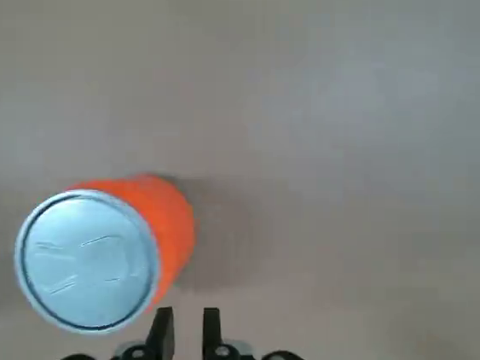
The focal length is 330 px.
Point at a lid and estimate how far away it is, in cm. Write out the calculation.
Location: (86, 255)
Edge pixels: (14, 261), (157, 261)
Size in the image = 157 - 14 = 143 px
True size: about 16.4 cm
Depth = focal length * true size / size in the image = 330 * 16.4 / 143 = 37.8 cm
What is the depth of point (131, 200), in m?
0.36
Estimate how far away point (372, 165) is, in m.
0.51
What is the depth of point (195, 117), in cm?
52.7
